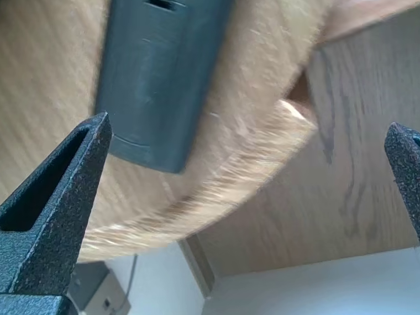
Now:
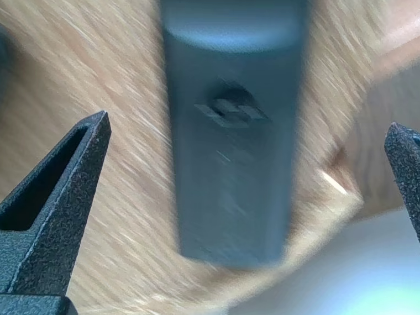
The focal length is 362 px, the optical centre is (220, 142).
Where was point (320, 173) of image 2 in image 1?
[282, 102]
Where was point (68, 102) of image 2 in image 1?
[64, 1]
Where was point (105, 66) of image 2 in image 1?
out of view
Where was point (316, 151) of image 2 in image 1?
[282, 79]
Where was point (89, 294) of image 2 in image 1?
hidden
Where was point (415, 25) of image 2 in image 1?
out of view
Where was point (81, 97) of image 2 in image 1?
out of view
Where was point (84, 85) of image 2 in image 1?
out of view
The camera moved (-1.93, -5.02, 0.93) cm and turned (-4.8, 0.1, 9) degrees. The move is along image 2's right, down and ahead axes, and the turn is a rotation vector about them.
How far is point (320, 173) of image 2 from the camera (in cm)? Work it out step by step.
Same point in image 1: (282, 102)
Lens distortion: small
Corrected for the turn = (282, 102) rotated by (4.8, -0.1, -9) degrees = (273, 62)
Disparity in y = 62 - 173 = -111 px
Pixels from centre = 62 - 142 = -80 px
Depth = (focal length × move down - pixels from centre × move ahead) / disparity = (362 × (-5.02) - (-80) × 0.93) / (-111) = (-1817.24 - (-74.4)) / (-111) = -1742.84 / (-111) = 15.7 cm
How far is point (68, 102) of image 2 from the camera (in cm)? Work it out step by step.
Same point in image 1: (64, 1)
Lens distortion: small
Corrected for the turn = (64, 1) rotated by (4.8, -0.1, -9) degrees = (35, -8)
Disparity in y = -8 - 102 = -110 px
Pixels from centre = -8 - 142 = -150 px
Depth = (focal length × move down - pixels from centre × move ahead) / disparity = (362 × (-5.02) - (-150) × 0.93) / (-110) = (-1817.24 - (-139.5)) / (-110) = -1677.74 / (-110) = 15.3 cm
